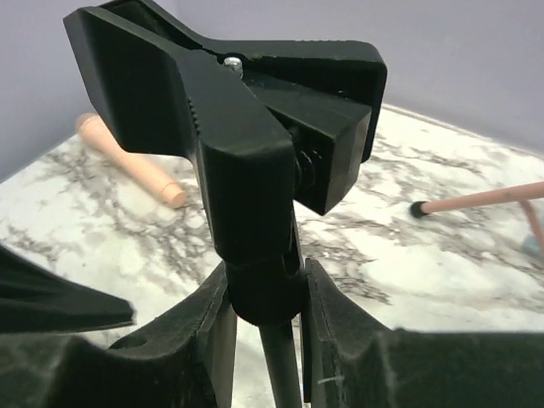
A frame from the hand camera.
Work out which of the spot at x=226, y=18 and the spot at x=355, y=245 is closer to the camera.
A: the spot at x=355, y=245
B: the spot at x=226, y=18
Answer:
A: the spot at x=355, y=245
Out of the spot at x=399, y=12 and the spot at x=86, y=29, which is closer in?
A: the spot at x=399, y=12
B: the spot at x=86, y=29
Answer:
B: the spot at x=86, y=29
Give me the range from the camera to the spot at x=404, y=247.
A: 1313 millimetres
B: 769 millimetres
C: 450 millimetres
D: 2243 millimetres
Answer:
C: 450 millimetres
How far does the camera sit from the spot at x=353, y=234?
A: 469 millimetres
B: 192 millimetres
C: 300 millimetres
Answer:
A: 469 millimetres
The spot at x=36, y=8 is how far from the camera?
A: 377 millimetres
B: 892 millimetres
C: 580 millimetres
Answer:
C: 580 millimetres
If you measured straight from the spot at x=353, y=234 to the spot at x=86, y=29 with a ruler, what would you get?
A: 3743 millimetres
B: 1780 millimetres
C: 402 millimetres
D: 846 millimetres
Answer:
C: 402 millimetres
